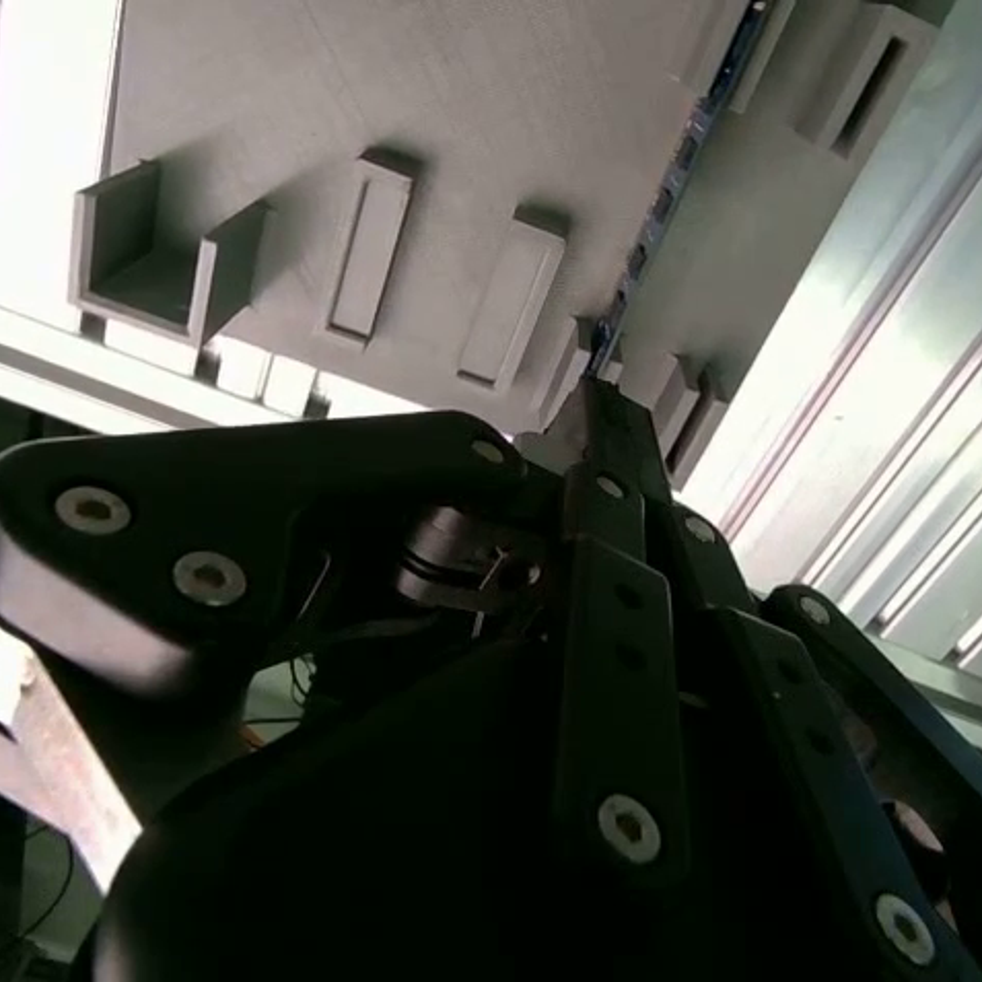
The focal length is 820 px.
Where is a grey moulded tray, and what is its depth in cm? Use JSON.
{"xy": [173, 289], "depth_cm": 24.3}
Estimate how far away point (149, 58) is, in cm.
22.5
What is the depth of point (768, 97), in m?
0.225
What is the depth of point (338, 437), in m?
0.102
